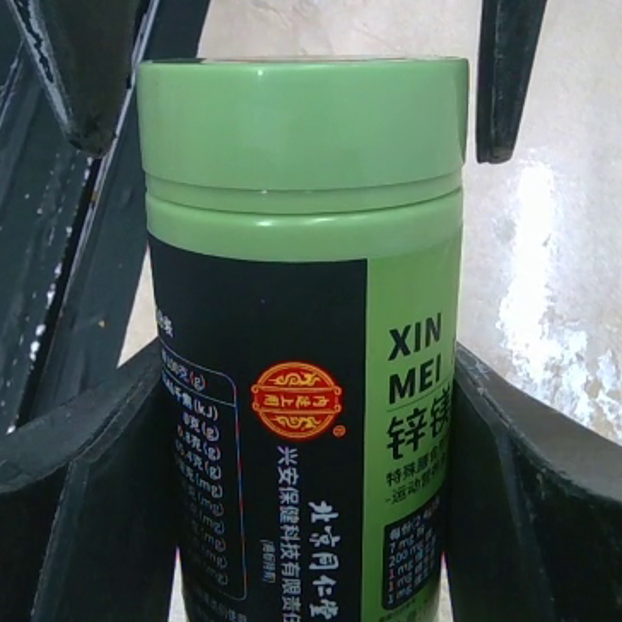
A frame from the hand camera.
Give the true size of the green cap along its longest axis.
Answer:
1.8 inches
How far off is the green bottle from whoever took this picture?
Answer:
3.3 inches
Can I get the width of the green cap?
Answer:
0.6 inches
